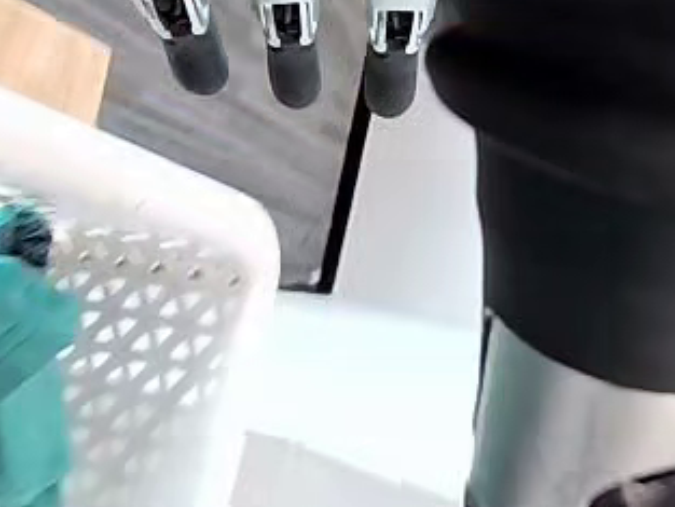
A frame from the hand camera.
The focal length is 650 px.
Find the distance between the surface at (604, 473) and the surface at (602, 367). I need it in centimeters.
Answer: 1.4 cm.
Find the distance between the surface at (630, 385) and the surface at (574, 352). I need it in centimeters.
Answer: 0.6 cm.
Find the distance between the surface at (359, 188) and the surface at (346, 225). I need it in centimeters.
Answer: 9.0 cm.
